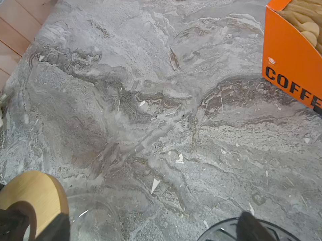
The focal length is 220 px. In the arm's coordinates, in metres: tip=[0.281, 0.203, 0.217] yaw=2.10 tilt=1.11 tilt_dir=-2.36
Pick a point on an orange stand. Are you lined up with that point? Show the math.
Orange stand: at (299, 67)
Going straight down, the gripper lands at: (216, 238)
Error right in the image ~ 0.109 m
Error up in the image ~ 0.147 m
Image right, in the arm's axes = (cos(yaw), sin(yaw)) = (cos(2.10), sin(2.10)) = (-0.505, 0.863)
Image up, in the arm's axes = (-sin(yaw), cos(yaw)) = (-0.863, -0.505)
Move = error right * image right + error up * image up = 0.109 * (-0.505, 0.863) + 0.147 * (-0.863, -0.505) = (-0.182, 0.020) m
Goal = tip + move = (0.281, 0.203) + (-0.182, 0.020) = (0.099, 0.223) m
Length of the move = sqrt((-0.182)**2 + 0.020**2) = 0.183 m
Lined up (within 0.02 m)? 0.183 >= 0.02, so no
